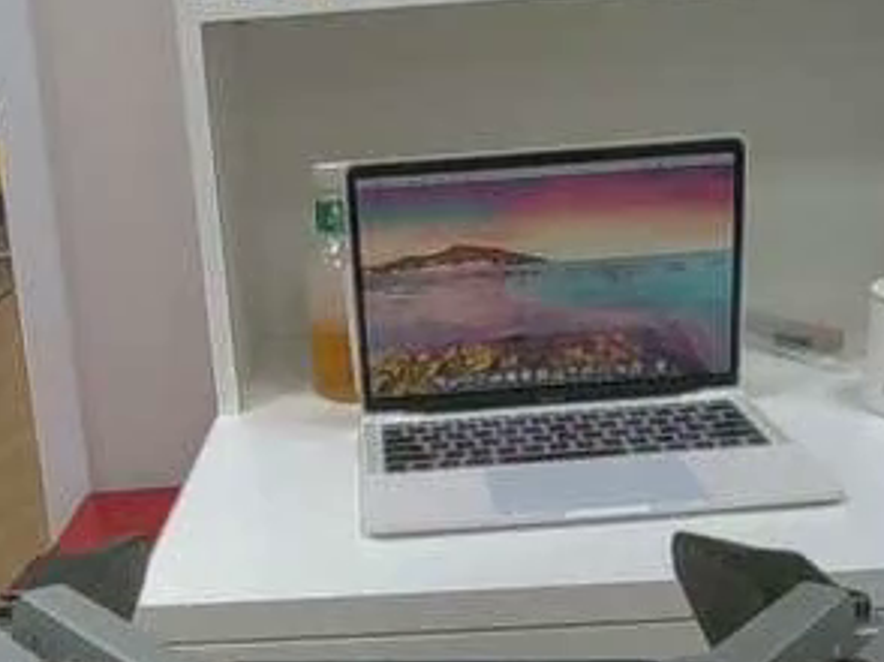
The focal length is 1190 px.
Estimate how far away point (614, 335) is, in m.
0.93
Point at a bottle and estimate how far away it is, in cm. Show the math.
Position in the image: (332, 362)
Edges: (321, 163), (334, 398)
Size in the image = √((334 - 321)² + (398 - 163)²) = 235 px
Physical size ≈ 20.1 cm
Depth = focal length · physical size / size in the image = 1190 · 20.1 / 235 = 101.8 cm
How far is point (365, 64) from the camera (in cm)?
117.9
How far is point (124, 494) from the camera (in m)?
1.29
